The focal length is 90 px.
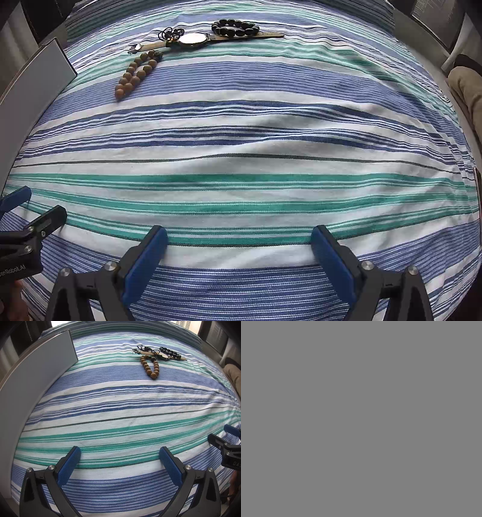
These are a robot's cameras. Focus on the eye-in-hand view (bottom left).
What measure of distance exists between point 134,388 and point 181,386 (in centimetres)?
10.7

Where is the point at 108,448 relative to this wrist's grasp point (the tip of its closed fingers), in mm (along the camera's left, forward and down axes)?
(13, -21, -1)

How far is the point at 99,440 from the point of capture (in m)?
0.11

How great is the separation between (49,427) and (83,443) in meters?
0.07

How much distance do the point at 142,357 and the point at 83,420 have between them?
0.619 feet

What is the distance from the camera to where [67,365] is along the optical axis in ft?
0.55

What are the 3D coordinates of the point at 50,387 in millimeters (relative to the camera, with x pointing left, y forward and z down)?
(152, 154, -73)

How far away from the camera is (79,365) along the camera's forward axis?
7.15 inches

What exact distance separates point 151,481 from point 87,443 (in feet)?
0.31

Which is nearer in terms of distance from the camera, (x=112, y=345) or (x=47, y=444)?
(x=47, y=444)

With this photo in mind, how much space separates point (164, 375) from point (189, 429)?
4.86 inches

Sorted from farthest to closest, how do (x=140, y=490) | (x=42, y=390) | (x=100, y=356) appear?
(x=100, y=356)
(x=42, y=390)
(x=140, y=490)

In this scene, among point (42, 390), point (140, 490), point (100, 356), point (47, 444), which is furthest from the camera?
point (100, 356)

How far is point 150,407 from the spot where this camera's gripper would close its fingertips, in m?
0.07

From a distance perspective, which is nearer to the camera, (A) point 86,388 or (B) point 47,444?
(B) point 47,444

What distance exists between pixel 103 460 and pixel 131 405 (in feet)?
0.28

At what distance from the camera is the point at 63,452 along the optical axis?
10.6 centimetres

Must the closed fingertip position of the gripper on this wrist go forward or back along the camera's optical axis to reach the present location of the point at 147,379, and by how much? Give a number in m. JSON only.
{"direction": "forward", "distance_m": 0.027}

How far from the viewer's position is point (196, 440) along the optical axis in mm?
110

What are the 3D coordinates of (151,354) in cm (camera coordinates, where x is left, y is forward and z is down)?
(-8.4, 18.6, -17.2)

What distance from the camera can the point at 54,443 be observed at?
11.0 centimetres

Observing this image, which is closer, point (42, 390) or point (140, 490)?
point (140, 490)

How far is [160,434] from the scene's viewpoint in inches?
4.57

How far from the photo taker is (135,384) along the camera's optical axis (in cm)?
15.1

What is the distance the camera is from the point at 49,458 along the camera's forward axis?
0.10 m

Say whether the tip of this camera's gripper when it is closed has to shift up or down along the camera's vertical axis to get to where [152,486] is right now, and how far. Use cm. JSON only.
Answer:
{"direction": "down", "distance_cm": 4.6}

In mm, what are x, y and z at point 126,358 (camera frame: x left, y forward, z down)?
(-17, 189, -151)
